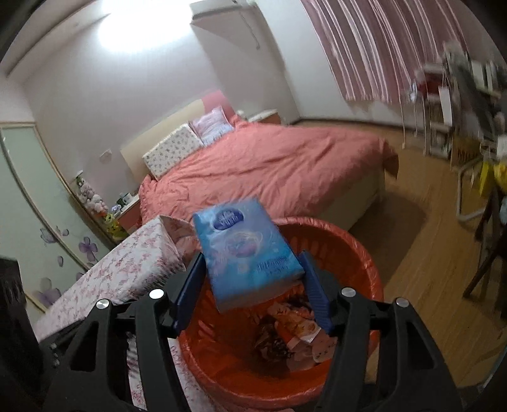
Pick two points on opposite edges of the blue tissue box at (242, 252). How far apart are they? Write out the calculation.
Physical size ≈ 4.6 cm
Edges: (206, 263), (285, 241)
Size in pixels = sqrt((285 - 206)^2 + (263 - 241)^2) = 82 px
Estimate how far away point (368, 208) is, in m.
1.10
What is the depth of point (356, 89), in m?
1.77
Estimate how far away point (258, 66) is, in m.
2.33
